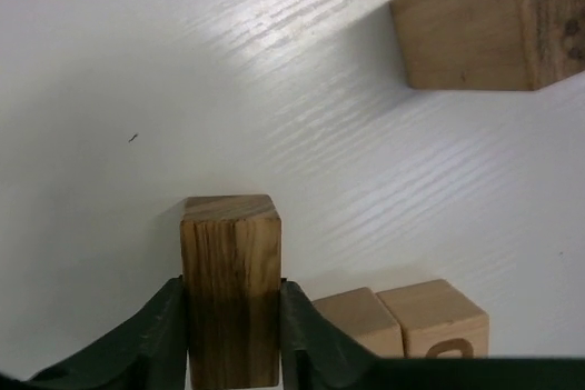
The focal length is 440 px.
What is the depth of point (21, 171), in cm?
14.0
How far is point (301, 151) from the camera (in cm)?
14.9
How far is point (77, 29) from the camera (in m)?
0.13
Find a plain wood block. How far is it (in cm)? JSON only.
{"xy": [440, 320], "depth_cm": 14.8}
